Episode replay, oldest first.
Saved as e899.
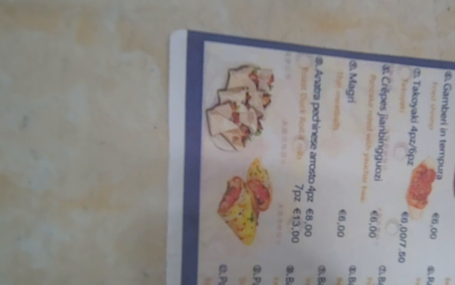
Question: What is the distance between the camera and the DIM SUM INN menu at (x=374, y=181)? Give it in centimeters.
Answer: roughly 9.1 centimeters

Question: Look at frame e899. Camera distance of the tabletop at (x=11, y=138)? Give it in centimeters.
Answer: roughly 9.3 centimeters

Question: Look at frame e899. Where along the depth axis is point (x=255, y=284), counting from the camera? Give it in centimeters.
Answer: roughly 8.8 centimeters

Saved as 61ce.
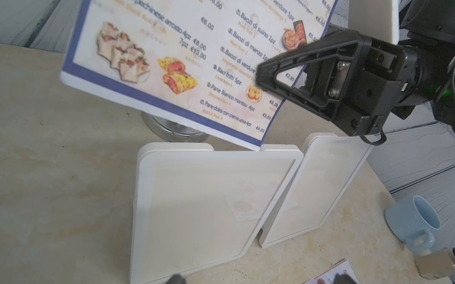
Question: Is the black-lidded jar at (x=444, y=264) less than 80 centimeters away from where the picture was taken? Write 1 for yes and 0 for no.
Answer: 1

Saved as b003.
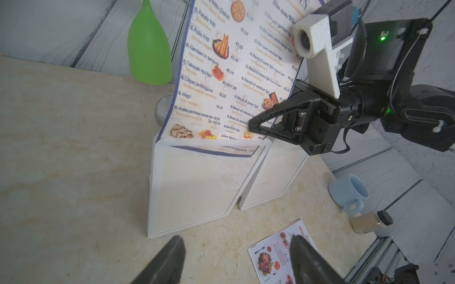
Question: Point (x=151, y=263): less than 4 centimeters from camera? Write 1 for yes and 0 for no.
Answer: 0

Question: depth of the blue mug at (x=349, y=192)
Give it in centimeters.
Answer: roughly 54.6 centimeters

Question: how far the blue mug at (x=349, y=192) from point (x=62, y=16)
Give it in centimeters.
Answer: roughly 89.8 centimeters

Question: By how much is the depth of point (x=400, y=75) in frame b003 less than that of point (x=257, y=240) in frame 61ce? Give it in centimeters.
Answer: 19.3 centimeters

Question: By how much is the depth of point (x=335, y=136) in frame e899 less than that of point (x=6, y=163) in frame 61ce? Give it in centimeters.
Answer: 24.3 centimeters

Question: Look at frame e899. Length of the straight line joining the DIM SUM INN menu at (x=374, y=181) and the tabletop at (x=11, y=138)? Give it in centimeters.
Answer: roughly 11.7 centimeters

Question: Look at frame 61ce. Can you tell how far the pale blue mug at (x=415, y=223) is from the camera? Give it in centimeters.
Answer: roughly 48.3 centimeters

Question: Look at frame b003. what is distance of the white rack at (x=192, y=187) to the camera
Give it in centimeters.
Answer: roughly 23.5 centimeters

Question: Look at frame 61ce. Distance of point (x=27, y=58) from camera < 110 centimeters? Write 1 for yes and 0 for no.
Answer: 1

